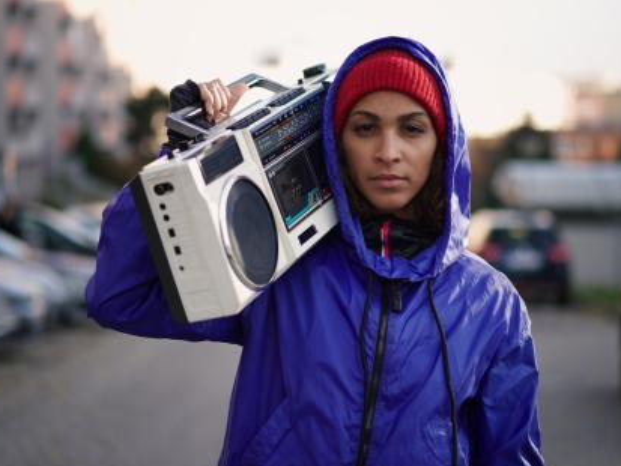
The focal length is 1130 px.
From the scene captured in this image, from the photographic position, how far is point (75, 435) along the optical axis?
28.3 feet

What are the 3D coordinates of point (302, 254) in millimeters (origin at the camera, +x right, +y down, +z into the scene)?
(-16, 47, 2431)

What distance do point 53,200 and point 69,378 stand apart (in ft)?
185

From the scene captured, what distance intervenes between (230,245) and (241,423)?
0.47 metres

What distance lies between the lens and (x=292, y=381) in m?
2.31

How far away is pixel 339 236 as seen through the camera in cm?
251

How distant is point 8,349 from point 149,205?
13608 millimetres

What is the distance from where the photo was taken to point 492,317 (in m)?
2.38

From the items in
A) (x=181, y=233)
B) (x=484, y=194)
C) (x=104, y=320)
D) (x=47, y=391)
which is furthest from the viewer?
(x=484, y=194)

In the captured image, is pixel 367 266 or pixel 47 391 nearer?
pixel 367 266

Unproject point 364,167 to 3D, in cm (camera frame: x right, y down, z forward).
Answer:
(12, -14, 243)

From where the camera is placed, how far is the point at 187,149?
2145mm

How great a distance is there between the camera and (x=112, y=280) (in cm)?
237

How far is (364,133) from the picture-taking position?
8.00ft

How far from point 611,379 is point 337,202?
10.0 m

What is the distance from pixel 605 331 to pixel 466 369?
50.2 ft

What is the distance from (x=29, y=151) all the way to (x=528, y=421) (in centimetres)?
7015

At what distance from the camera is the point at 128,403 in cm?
1023

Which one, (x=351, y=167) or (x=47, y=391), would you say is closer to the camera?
(x=351, y=167)

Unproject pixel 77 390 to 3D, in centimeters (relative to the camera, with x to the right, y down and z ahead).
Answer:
(-231, 156, 1125)

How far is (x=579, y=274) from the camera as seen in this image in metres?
35.0

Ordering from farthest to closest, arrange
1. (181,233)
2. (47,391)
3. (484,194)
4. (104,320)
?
1. (484,194)
2. (47,391)
3. (104,320)
4. (181,233)

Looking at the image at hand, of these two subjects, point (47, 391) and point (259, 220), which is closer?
point (259, 220)
